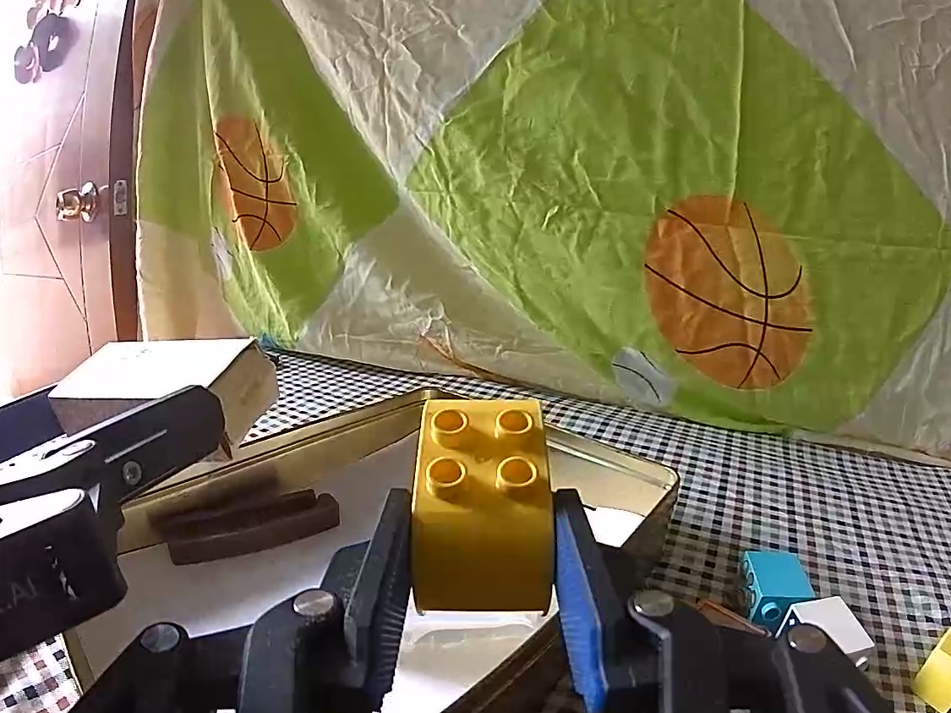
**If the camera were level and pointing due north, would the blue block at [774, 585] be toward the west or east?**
East.

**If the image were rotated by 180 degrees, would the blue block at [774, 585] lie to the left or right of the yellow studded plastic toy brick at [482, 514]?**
Left.

